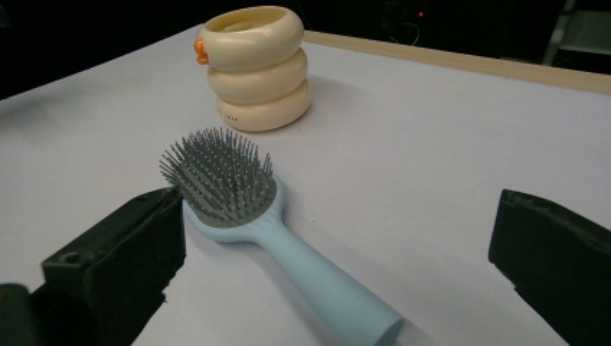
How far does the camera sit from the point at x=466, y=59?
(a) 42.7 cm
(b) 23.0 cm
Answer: a
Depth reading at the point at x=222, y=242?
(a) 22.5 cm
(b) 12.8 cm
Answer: a
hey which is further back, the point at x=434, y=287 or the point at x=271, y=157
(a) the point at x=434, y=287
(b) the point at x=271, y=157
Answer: b
